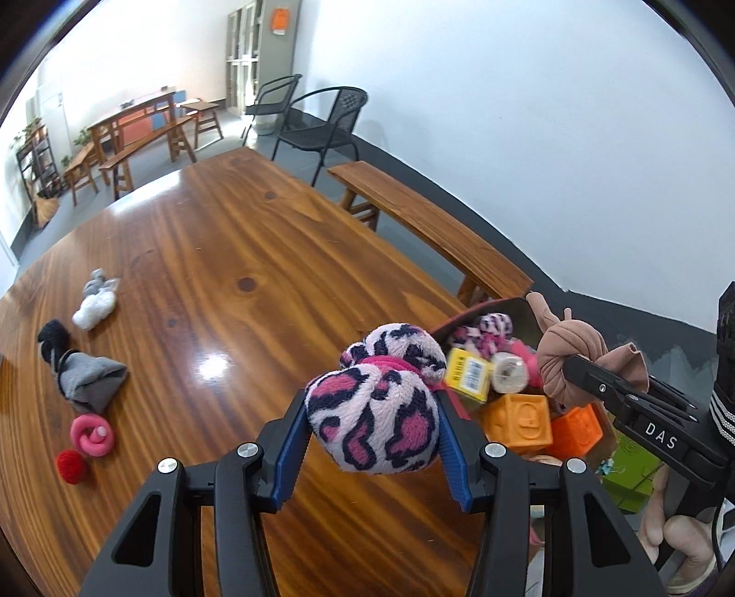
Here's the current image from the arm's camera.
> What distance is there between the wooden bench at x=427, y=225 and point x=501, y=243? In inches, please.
around 28.0 inches
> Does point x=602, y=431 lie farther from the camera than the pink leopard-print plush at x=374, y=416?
yes
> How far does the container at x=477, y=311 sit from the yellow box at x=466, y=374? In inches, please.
around 3.4 inches
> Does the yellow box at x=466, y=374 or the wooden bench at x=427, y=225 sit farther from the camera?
the wooden bench
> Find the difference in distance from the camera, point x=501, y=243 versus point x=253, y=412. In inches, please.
around 47.2 inches
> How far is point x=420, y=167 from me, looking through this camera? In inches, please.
around 64.8 inches
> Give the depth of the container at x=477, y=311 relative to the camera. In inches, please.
around 11.9 inches
